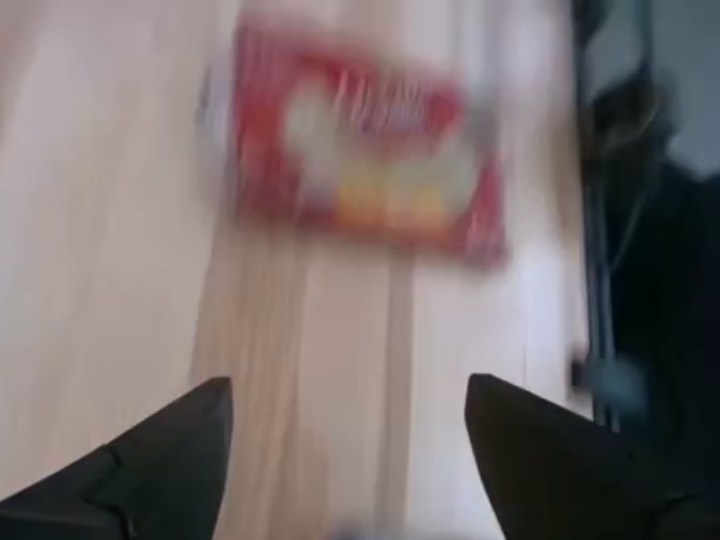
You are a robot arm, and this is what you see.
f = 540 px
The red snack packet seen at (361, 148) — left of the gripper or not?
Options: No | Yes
No

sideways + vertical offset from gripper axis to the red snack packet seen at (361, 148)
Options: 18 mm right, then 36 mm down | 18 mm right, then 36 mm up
18 mm right, then 36 mm up

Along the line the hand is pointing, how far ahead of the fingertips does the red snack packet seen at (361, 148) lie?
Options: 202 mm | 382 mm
202 mm

